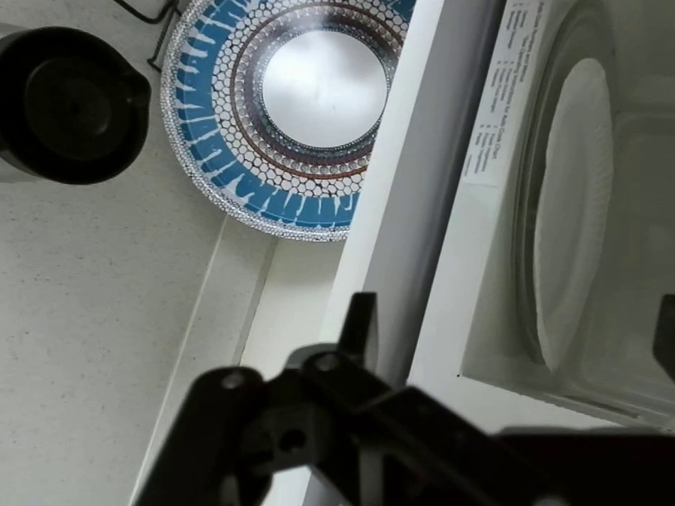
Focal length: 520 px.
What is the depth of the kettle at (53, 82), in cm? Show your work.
Real span ≈ 12.4 cm
Edge pixels: (49, 178), (56, 27)
Span in the image = √((56 − 49)² + (178 − 27)²) = 151 px
Depth = focal length × real span / span in the image = 520 × 12.4 / 151 = 42.7 cm
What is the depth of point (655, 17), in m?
0.447
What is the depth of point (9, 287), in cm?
58.1
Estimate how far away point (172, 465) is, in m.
0.084
